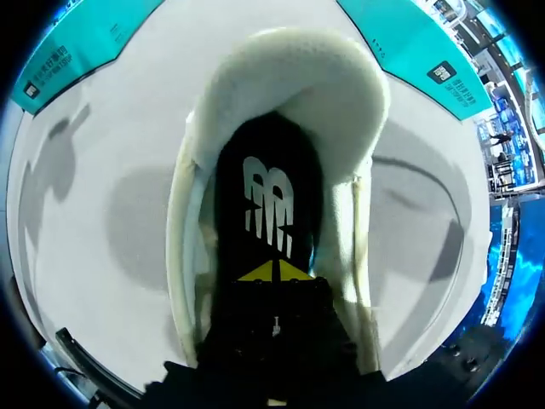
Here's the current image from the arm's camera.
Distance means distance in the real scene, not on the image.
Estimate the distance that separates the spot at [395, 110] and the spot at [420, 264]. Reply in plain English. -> The 3D distance between the spot at [395, 110] and the spot at [420, 264] comes to 21.3 centimetres.
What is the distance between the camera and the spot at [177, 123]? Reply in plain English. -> The range from the camera to the spot at [177, 123] is 13.7 centimetres.
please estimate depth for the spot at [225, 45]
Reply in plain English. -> Looking through the camera, the spot at [225, 45] is about 15.4 centimetres away.
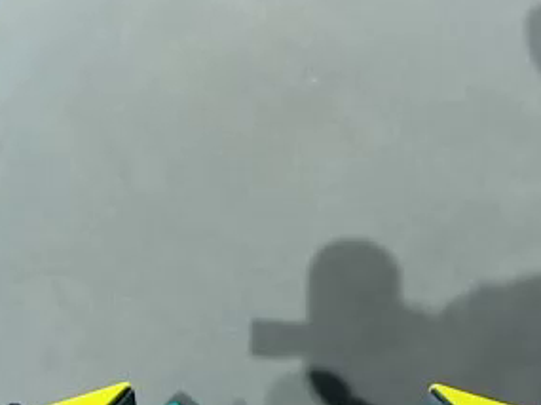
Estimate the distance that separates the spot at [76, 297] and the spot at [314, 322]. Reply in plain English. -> The 3D distance between the spot at [76, 297] and the spot at [314, 322] comes to 21.8 centimetres.
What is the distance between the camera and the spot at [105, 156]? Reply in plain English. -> The range from the camera to the spot at [105, 156] is 36.9 centimetres.
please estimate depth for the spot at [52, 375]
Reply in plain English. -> Looking through the camera, the spot at [52, 375] is about 32.0 centimetres away.
